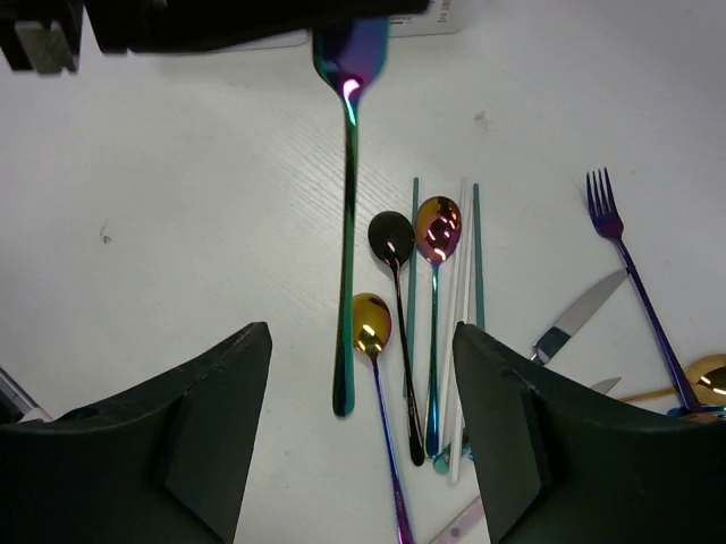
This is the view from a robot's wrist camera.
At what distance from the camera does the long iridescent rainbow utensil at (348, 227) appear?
The depth is 15.3 inches.
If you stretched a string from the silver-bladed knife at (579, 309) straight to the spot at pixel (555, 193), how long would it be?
~4.0 inches
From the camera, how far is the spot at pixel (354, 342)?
Its depth is about 14.0 inches.
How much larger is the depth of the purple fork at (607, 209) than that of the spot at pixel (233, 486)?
Around 10.7 inches deeper.
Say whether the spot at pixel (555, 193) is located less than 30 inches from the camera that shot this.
Yes
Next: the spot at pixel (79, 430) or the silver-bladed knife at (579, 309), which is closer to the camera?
The spot at pixel (79, 430) is nearer.
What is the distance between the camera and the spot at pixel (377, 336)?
13.8 inches, roughly.
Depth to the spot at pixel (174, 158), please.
16.2 inches from the camera.
